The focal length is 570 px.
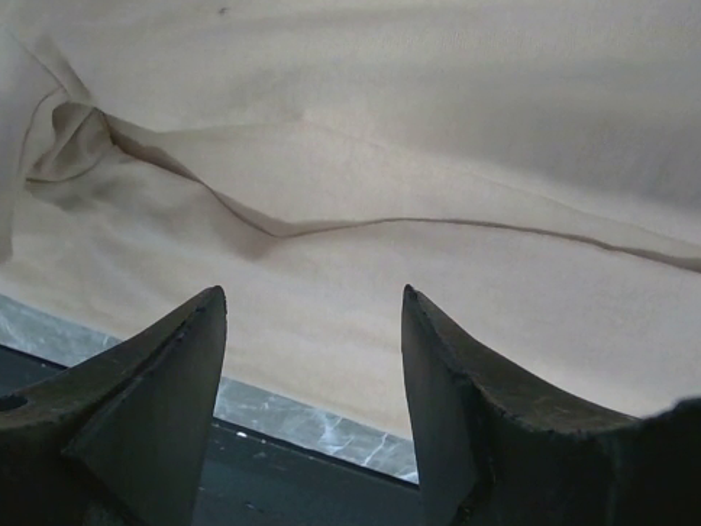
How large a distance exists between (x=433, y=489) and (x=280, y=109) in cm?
14.6

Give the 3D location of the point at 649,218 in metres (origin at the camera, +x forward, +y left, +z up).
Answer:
(0.190, -0.099, 0.015)

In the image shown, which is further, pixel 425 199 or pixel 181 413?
pixel 425 199

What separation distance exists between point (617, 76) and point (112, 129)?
0.193m

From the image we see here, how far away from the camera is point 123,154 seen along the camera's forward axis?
235 millimetres

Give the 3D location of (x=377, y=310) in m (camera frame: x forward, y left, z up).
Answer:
(0.247, -0.011, -0.020)

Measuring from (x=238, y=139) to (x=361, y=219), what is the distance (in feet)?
0.189

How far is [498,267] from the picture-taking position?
0.715ft

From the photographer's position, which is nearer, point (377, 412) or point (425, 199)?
point (425, 199)

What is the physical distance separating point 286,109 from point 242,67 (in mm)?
21

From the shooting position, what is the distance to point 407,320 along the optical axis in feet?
0.442

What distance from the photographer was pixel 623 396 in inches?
9.21

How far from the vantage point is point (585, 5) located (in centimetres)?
16.1

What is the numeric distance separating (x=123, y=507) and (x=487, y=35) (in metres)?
0.158

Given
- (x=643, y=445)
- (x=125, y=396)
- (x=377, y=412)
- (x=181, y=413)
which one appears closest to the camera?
(x=643, y=445)

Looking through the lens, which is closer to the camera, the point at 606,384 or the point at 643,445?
the point at 643,445

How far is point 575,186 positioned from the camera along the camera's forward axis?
0.192m

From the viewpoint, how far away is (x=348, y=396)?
28.1cm

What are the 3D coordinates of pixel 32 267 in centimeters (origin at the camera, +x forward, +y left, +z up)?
(29.7, 17.0, -0.2)

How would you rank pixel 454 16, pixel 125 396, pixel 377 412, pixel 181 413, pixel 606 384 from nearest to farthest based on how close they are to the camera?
pixel 125 396 < pixel 181 413 < pixel 454 16 < pixel 606 384 < pixel 377 412

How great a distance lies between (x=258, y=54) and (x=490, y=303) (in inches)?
5.08

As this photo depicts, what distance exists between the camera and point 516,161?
0.632 feet

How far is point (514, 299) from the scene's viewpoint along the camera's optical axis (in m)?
0.224
